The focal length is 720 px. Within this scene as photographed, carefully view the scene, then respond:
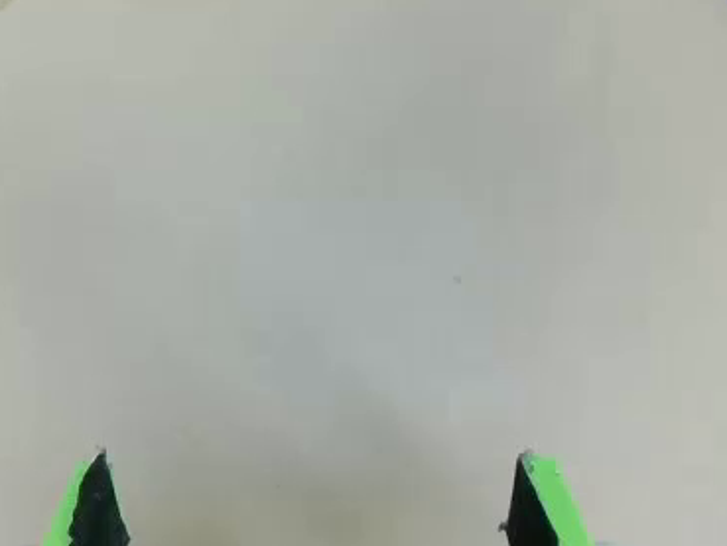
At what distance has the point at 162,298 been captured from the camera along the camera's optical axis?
0.246 metres

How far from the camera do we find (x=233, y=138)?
26.0 centimetres

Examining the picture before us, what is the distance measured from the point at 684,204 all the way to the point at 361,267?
151mm

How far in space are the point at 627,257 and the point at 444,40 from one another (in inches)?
4.65

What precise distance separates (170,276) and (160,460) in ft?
0.214

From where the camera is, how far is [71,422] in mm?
233

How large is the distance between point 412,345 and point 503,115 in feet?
0.333

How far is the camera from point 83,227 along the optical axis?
0.244 m

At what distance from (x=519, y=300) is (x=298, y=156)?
3.98 inches

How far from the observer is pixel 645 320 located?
0.935ft

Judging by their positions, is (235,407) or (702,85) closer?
(235,407)

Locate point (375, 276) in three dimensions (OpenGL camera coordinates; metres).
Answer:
(0.004, -0.001, -0.264)

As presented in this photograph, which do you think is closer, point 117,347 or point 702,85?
point 117,347

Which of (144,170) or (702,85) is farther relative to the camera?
(702,85)

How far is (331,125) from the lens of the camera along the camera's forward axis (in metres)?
0.269

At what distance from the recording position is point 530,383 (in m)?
0.270

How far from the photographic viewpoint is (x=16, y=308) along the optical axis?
23.4 centimetres

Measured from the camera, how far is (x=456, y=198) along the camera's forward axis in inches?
10.83

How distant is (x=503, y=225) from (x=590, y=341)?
59 millimetres

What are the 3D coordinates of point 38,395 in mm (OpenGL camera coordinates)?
(-114, -44, -232)

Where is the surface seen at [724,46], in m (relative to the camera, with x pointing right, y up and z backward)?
(0.185, 0.113, -0.319)
